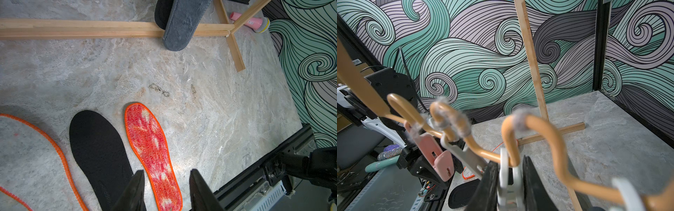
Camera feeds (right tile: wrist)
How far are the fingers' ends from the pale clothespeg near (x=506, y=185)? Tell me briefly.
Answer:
The distance from the fingertips to the pale clothespeg near (x=506, y=185) is 2.0 centimeters.
